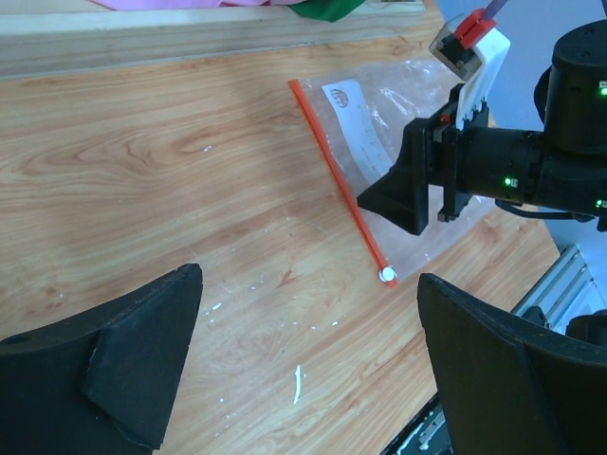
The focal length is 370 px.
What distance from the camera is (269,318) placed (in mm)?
350

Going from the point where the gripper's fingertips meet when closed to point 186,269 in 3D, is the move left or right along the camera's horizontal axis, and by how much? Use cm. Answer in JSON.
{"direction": "left", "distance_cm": 4.5}

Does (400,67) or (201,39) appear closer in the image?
(201,39)

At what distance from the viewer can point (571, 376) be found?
0.061m

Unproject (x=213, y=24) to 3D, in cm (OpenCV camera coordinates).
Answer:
(-8.9, -19.2, 34.1)

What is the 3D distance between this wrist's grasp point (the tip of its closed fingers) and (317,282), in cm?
24.0

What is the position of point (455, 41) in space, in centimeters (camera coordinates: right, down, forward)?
(10.3, -13.4, 25.9)

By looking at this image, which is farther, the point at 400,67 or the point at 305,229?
the point at 400,67

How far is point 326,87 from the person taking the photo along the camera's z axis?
46.2cm

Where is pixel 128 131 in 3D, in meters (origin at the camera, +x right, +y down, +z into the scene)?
(-0.160, -0.088, 0.326)

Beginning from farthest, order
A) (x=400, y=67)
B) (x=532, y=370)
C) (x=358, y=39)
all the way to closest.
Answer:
(x=400, y=67) > (x=358, y=39) > (x=532, y=370)

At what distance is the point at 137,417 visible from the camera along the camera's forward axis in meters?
0.097

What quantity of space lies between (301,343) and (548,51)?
0.615 m

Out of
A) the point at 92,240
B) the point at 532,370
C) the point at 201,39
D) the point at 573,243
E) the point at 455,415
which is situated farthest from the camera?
the point at 573,243

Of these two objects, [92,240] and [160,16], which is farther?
[160,16]

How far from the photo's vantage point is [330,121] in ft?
1.478

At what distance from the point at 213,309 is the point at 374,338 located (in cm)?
18.1

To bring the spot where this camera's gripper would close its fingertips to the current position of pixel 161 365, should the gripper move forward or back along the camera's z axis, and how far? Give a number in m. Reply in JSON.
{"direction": "back", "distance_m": 0.038}

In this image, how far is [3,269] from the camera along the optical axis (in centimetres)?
25.9

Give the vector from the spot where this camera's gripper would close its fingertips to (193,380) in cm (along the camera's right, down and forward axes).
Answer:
(-9.5, 10.5, 15.4)

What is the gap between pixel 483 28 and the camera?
0.811ft

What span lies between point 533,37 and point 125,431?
0.762 metres

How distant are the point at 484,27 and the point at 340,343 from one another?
30.0cm

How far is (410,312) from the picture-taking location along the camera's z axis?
44.1 centimetres

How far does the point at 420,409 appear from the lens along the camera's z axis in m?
0.417

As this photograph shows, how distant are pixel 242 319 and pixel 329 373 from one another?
0.106 m
